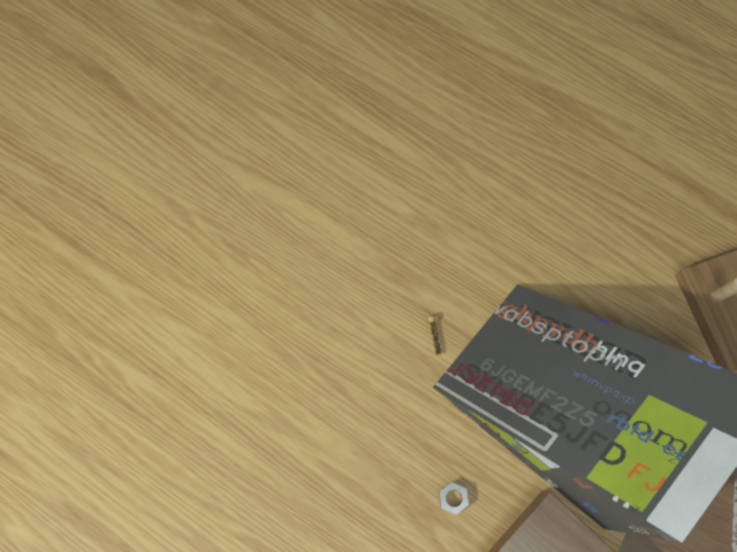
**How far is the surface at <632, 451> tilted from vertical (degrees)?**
46°

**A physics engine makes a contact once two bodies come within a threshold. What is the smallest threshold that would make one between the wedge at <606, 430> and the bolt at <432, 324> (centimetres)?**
0.9 cm

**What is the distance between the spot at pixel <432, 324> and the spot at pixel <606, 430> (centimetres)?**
13.3 cm

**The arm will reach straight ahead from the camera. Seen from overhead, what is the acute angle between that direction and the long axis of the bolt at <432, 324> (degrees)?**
11°

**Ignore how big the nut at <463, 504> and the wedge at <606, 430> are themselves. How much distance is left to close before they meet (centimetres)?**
3.5 cm

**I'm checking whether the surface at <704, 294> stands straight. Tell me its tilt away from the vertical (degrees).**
89°

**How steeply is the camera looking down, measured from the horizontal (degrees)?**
76°

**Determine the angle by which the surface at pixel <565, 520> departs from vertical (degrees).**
90°

